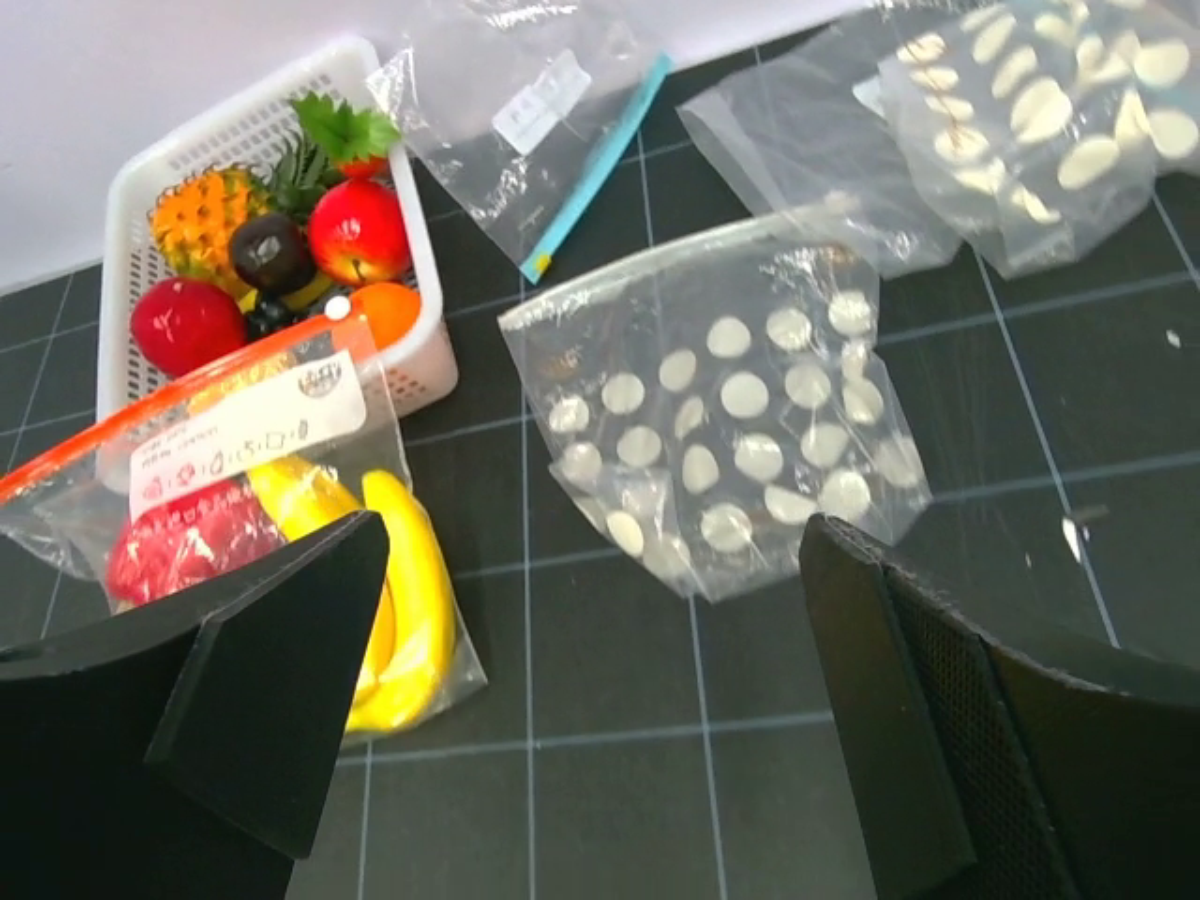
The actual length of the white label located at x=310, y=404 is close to 139 mm.
